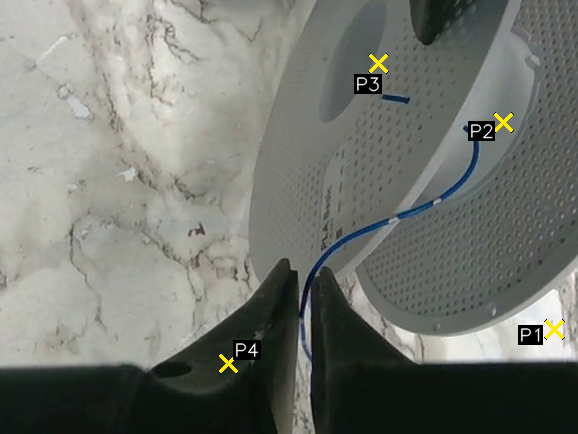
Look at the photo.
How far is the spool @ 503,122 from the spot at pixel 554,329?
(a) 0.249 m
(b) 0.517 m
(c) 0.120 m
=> (a)
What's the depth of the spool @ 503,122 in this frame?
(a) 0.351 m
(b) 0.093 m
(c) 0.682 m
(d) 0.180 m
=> (d)
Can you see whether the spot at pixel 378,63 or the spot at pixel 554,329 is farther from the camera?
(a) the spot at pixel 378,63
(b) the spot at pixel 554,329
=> (b)
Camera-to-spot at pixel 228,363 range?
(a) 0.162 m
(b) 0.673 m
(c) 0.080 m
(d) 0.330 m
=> (c)
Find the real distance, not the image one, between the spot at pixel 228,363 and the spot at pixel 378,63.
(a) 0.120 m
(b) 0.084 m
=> (a)
